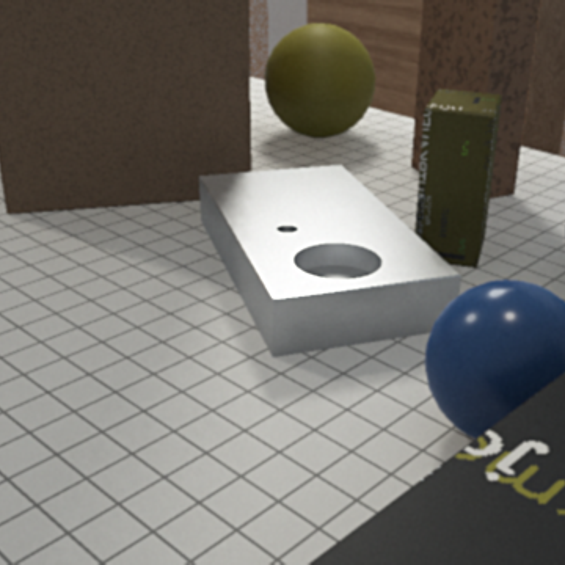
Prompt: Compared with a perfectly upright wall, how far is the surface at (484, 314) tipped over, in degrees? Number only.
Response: 56

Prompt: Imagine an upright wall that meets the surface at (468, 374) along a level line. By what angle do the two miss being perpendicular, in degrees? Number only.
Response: 75

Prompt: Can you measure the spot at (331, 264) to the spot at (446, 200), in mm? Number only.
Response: 49

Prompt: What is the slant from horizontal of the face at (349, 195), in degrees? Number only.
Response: 0

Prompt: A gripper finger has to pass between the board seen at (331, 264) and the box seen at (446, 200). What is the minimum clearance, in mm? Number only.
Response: 8

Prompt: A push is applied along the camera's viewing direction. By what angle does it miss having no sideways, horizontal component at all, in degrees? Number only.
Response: 64

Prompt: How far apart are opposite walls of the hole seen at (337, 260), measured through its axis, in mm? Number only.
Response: 27

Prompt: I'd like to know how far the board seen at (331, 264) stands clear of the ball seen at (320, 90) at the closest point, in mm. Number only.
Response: 76

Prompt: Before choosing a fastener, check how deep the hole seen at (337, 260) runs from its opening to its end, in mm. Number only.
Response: 8

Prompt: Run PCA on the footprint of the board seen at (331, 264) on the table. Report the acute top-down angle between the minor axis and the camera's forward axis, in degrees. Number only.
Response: 74

